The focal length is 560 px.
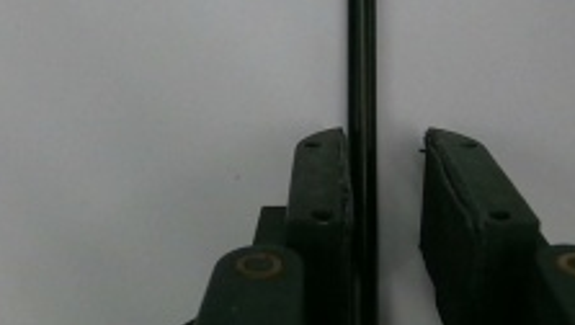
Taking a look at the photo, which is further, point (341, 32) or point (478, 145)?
point (341, 32)

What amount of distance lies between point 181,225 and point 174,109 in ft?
0.08

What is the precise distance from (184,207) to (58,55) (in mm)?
42

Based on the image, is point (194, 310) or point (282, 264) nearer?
point (282, 264)

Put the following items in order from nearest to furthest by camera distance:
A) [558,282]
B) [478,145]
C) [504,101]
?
[558,282], [478,145], [504,101]

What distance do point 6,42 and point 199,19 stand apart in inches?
1.61

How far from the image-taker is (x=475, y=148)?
0.09m

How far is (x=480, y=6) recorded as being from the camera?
0.366ft

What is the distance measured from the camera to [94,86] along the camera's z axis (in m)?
0.12

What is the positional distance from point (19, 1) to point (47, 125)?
1.07 inches

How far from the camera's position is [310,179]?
8.1cm

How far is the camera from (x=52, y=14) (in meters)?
0.12

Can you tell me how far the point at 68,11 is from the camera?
0.394 feet

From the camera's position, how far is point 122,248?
4.60 inches

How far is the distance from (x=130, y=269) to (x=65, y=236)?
1.5 cm

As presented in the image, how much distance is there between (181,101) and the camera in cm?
11.7

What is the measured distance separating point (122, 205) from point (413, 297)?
0.202 feet

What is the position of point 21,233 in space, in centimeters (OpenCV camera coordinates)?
(-5.4, 1.4, 11.9)

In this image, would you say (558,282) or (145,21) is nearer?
(558,282)

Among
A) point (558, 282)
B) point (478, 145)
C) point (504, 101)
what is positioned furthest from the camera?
point (504, 101)

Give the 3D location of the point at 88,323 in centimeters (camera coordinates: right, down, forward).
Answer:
(-3.9, 3.2, 11.7)

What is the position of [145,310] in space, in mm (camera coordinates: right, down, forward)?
(-28, 30, 116)

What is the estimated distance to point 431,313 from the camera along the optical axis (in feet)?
0.36
